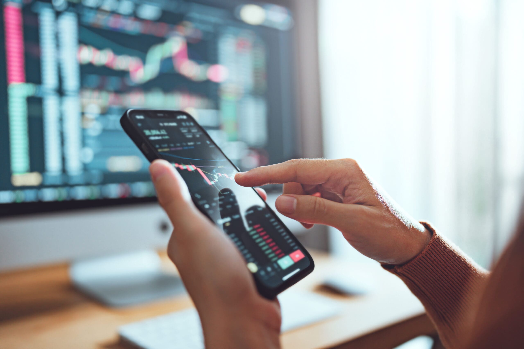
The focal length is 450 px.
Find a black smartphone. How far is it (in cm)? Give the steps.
Pixel: (222, 196)
Endpoints: (134, 109), (297, 280)
Apparent size = sqrt((297 - 134)^2 + (280 - 109)^2) = 236 px
Actual size ≈ 14.0 cm
Depth = focal length * actual size / apparent size = 450 * 14.0 / 236 = 26.7 cm
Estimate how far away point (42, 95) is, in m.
0.345
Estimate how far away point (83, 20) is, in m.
0.362
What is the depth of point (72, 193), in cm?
35.9
